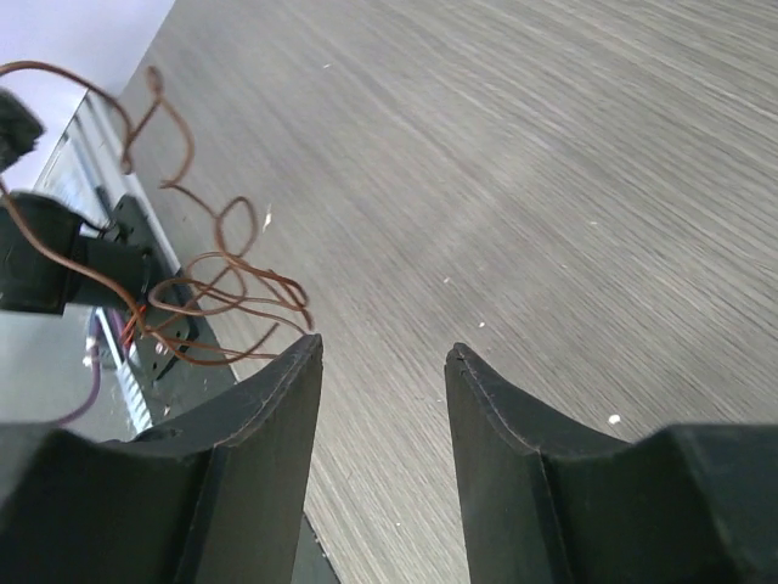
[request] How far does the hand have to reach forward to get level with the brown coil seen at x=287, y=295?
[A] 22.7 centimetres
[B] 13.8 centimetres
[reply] [B] 13.8 centimetres
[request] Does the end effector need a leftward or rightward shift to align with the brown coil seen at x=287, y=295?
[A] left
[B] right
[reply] [A] left
